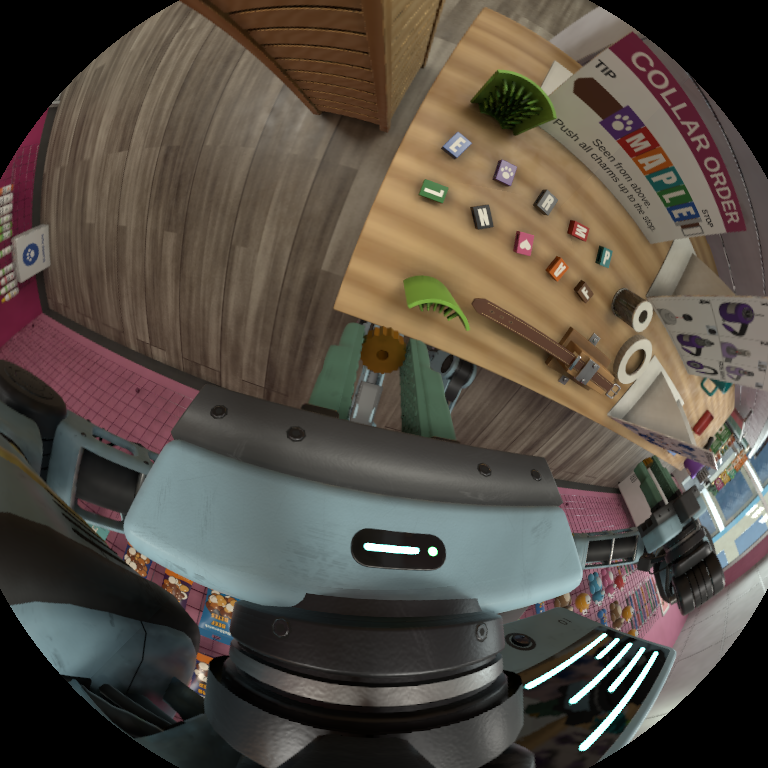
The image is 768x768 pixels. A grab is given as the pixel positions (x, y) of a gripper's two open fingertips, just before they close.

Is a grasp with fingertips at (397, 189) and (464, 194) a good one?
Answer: Yes

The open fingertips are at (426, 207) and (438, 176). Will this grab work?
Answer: Yes

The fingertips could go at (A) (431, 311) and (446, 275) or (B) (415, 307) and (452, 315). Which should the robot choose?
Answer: A

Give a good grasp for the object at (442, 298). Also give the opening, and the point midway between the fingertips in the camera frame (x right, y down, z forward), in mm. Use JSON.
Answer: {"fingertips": [[436, 305], [447, 283]], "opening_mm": 27, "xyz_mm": [63, -98, 270]}

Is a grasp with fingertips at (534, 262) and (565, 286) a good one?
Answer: Yes

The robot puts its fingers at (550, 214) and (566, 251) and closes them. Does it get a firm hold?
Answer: No

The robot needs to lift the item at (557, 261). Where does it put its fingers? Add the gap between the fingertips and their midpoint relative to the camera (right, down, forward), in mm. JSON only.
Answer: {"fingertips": [[535, 272], [573, 263]], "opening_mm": 69, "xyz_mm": [245, -167, 295]}

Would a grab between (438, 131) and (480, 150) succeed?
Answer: Yes

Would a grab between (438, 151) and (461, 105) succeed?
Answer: No

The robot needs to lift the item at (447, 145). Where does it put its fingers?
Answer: [[441, 135], [469, 158]]

